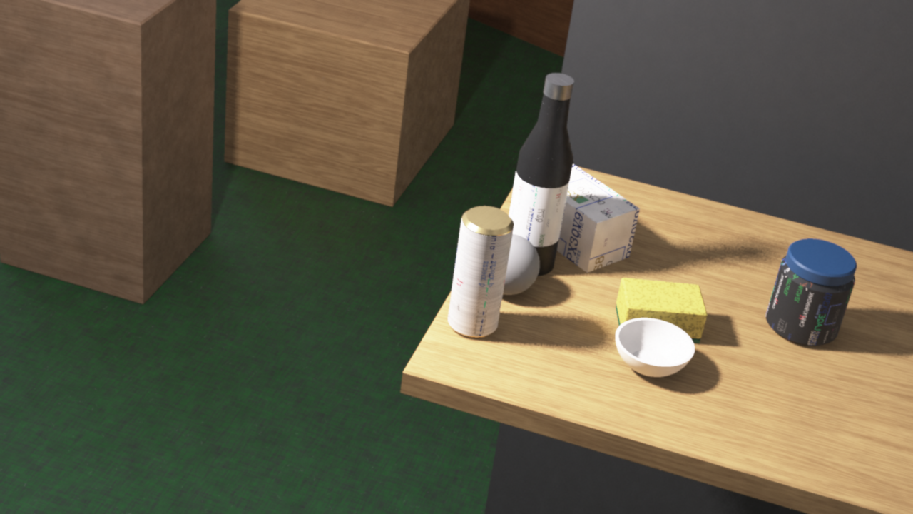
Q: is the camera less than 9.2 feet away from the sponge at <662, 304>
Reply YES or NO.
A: YES
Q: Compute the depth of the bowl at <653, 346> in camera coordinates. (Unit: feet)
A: 4.7 feet
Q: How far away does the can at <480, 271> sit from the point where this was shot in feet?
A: 4.5 feet
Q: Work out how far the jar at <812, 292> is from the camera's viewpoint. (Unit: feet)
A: 4.7 feet
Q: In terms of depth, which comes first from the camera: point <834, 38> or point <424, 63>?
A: Point <834, 38>
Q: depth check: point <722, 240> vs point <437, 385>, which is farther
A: Point <722, 240>
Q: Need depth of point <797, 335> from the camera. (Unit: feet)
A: 4.8 feet
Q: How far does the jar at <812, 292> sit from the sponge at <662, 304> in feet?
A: 0.5 feet
